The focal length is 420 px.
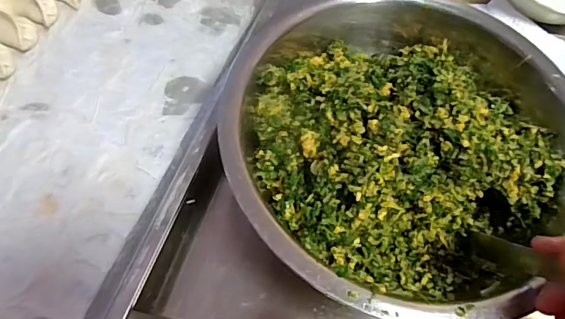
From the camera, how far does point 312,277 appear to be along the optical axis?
259 mm

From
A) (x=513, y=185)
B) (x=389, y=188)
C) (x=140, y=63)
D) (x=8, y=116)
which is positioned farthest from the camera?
(x=140, y=63)

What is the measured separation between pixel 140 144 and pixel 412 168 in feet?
0.772

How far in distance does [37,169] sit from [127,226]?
9.4 cm

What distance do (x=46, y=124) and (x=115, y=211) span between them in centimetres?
11.0

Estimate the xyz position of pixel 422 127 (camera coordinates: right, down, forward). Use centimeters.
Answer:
(10.1, -2.4, 29.8)

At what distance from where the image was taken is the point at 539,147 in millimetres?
339

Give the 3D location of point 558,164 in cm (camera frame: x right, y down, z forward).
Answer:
(21.7, 0.4, 32.2)

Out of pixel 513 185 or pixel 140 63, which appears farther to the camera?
pixel 140 63

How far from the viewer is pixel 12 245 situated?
1.107 feet

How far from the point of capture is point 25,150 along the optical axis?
373 millimetres

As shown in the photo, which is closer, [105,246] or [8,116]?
[105,246]

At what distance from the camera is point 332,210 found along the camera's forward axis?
0.963ft

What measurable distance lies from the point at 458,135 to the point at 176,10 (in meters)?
0.326

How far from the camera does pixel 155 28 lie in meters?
0.446

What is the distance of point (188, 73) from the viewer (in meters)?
0.427

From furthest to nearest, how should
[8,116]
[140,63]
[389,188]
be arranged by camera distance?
[140,63] > [8,116] > [389,188]

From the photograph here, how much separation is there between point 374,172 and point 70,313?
0.238 meters

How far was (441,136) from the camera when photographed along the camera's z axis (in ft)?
0.961

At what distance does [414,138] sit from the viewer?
299 millimetres

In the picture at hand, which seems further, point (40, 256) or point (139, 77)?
point (139, 77)

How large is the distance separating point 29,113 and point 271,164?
23.6cm

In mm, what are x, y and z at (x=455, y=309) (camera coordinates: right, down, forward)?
(104, 89, 256)
